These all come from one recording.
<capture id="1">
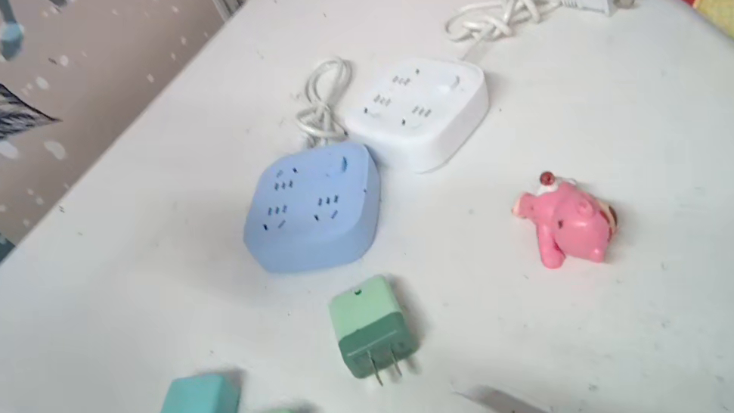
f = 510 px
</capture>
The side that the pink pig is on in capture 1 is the right.
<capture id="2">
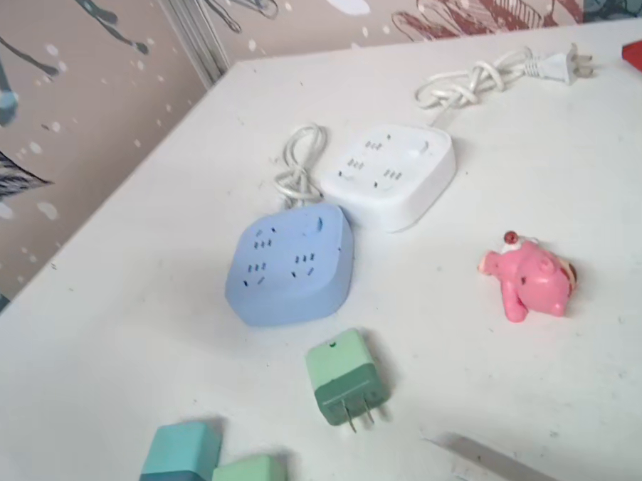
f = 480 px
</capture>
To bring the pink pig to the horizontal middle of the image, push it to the left.
